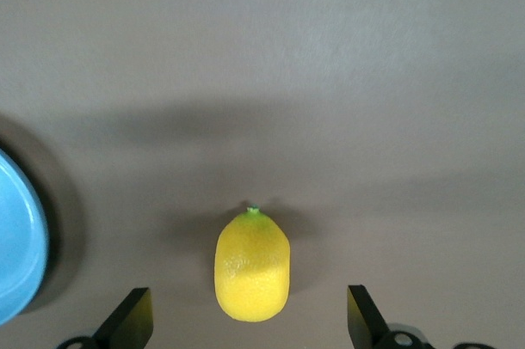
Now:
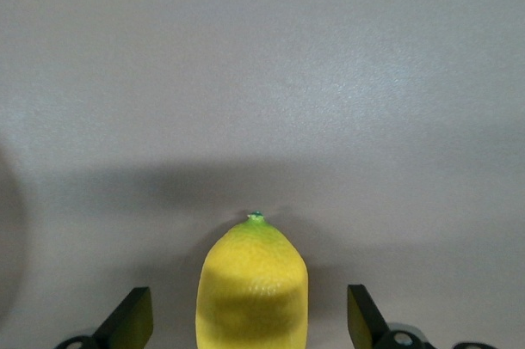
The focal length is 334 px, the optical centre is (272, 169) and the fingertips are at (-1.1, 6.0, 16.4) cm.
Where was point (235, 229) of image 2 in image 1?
[238, 219]
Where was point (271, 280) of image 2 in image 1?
[264, 255]
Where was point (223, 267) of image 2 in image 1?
[231, 247]
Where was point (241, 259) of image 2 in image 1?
[244, 240]
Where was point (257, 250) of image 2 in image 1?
[254, 234]
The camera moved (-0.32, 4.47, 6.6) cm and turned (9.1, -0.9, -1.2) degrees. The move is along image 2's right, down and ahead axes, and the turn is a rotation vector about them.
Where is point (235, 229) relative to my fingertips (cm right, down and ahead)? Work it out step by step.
In image 1: (238, 219)
Lens distortion: small
With the camera's turn undone = (238, 219) rotated by (-9.1, 0.9, 1.2) degrees = (240, 274)
Disparity in y = 274 - 229 = 45 px
Pixels from centre = 274 - 169 = 105 px
Depth = (focal length * move down - pixels from centre * move ahead) / disparity = (334 * 4.47 - 105 * 6.6) / 45 = (1492.98 - 693) / 45 = 799.98 / 45 = 17.8 cm
Right of the camera = (x - centre x) * depth / focal length = (235 - 272) * 17.8 / 334 = -2.0 cm
Down from the camera = (y - centre y) * depth / focal length = (229 - 169) * 17.8 / 334 = 3.2 cm
Offset = (right, down, depth) - fingertips = (-2.0, 3.2, 17.8) - (-1.1, 6.0, 16.4) = (-0.9, -2.8, 1.4) cm
Is that point where the fingertips would close? no
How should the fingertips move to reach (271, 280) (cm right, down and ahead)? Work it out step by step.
In image 1: (264, 255)
Lens distortion: small
With the camera's turn undone = (264, 255) rotated by (-9.1, 0.9, 1.2) degrees = (266, 314)
Disparity in y = 314 - 280 = 34 px
Pixels from centre = 314 - 169 = 145 px
Depth = (focal length * move down - pixels from centre * move ahead) / disparity = (334 * 4.47 - 145 * 6.6) / 34 = (1492.98 - 957) / 34 = 535.98 / 34 = 15.8 cm
Right of the camera = (x - centre x) * depth / focal length = (271 - 272) * 15.8 / 334 = 0.0 cm
Down from the camera = (y - centre y) * depth / focal length = (280 - 169) * 15.8 / 334 = 5.3 cm
Offset = (right, down, depth) - fingertips = (0.0, 5.3, 15.8) - (-1.1, 6.0, 16.4) = (1.1, -0.7, -0.6) cm
Is that point where the fingertips would close? yes
